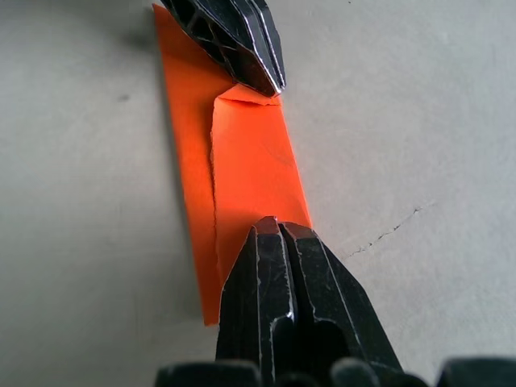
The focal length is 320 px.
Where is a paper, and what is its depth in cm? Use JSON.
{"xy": [237, 161], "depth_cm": 11.3}
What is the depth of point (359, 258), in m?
0.103
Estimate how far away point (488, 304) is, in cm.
10.0
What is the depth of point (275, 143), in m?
0.117
